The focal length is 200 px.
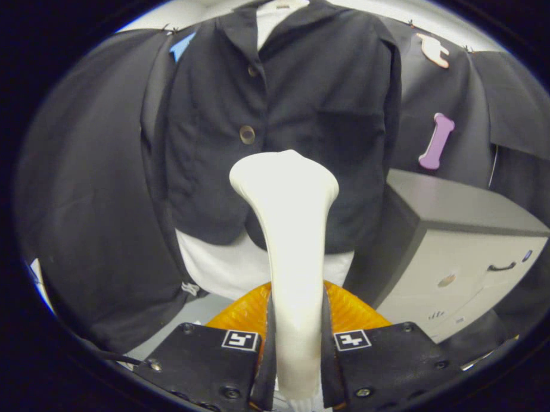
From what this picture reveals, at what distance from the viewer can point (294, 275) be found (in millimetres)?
114

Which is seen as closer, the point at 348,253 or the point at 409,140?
the point at 348,253

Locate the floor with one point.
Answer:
(169, 330)

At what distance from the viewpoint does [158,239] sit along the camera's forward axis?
2.975 ft

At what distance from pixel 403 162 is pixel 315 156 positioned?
58.6 centimetres

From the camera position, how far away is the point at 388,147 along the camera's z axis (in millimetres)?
229

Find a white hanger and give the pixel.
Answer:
(285, 2)

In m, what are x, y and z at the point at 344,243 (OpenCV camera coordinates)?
(0.094, 0.059, 0.253)

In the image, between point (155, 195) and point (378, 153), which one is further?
point (155, 195)

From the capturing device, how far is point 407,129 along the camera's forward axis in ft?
1.767

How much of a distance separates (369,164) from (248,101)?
0.181 metres

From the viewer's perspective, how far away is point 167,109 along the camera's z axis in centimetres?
24.7

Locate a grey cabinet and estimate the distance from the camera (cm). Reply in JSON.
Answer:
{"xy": [451, 251], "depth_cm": 15.8}

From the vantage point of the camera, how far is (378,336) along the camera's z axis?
2.17 inches

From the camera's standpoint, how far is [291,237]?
0.414 ft

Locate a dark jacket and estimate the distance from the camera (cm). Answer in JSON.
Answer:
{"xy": [284, 119], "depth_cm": 21.8}

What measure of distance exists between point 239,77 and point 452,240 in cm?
35.9

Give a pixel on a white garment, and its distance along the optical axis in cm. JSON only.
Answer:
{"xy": [224, 266], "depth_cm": 30.9}

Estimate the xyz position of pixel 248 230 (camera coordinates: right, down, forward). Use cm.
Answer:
(-3.7, 3.8, 26.6)

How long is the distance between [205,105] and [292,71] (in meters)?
0.130

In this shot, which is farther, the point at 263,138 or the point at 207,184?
the point at 207,184

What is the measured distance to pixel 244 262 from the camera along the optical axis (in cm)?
29.6
